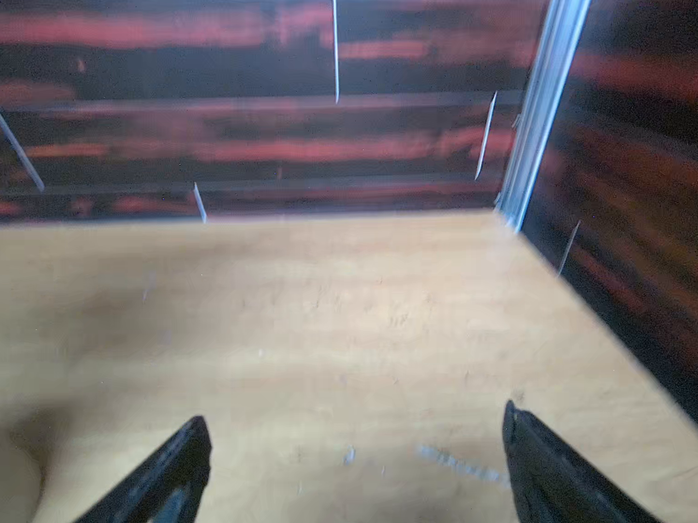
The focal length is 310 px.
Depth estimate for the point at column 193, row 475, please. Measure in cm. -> The camera is 8.9 cm from the point at column 193, row 475.
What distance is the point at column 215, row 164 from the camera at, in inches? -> 18.5 in, roughly.
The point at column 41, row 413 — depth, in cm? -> I'd estimate 24.6 cm.
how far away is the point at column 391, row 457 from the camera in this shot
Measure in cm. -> Close to 21.7 cm.
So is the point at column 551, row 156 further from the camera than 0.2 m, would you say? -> yes
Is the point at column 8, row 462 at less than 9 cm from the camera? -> no
